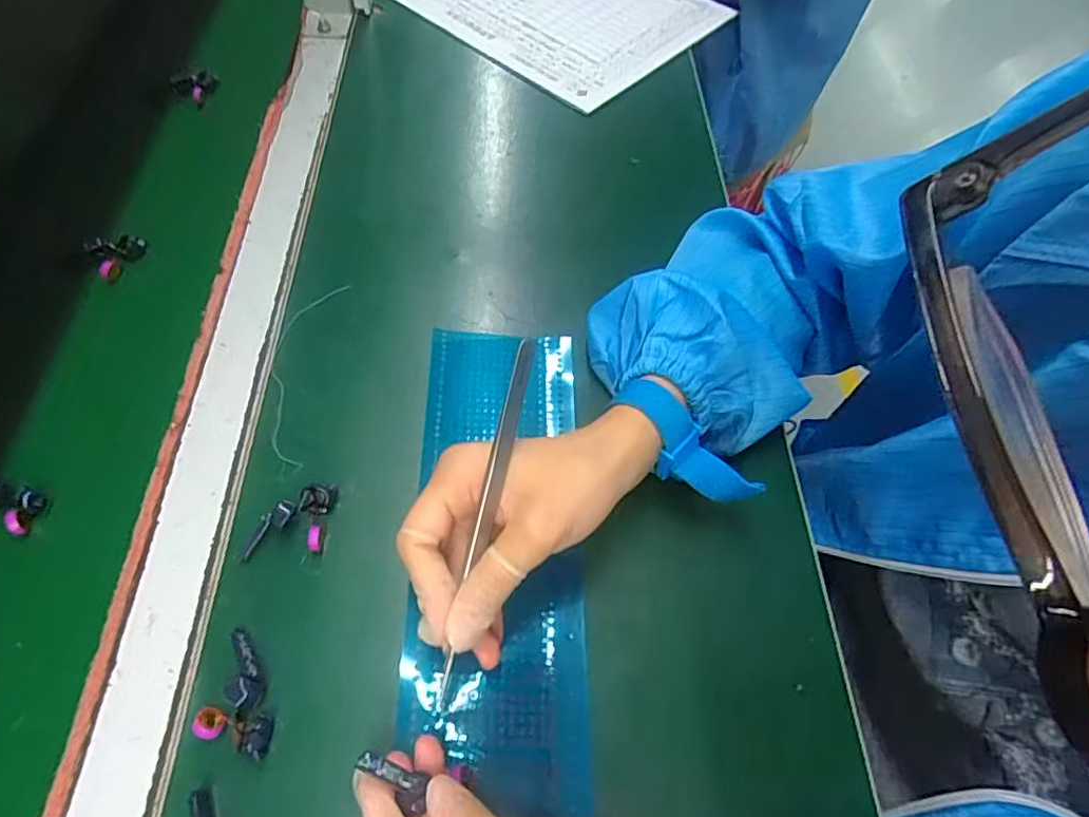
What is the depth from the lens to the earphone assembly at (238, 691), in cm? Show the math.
Edge pixels: (245, 629), (201, 740)
Real size parallel to the image plane ~ 5.3 cm
Size in pixels = sqrt((245 - 201)**2 + (740 - 629)**2) = 119 px
Focal length ~ 610 px
Depth = focal length * real size / size in pixels = 610 * 5.3 / 119 = 27.2 cm
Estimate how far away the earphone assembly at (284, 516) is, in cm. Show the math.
Edge pixels: (243, 552), (338, 498)
Real size parallel to the image plane ~ 5.5 cm
Size in pixels = sqrt((338 - 243)**2 + (552 - 498)**2) = 109 px
Depth = focal length * real size / size in pixels = 610 * 5.5 / 109 = 30.8 cm
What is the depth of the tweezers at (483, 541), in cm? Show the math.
Edge pixels: (527, 338), (438, 712)
Real size parallel to the image plane ~ 16.2 cm
Size in pixels = sqrt((527 - 438)**2 + (712 - 338)**2) = 384 px
Depth = focal length * real size / size in pixels = 610 * 16.2 / 384 = 25.7 cm
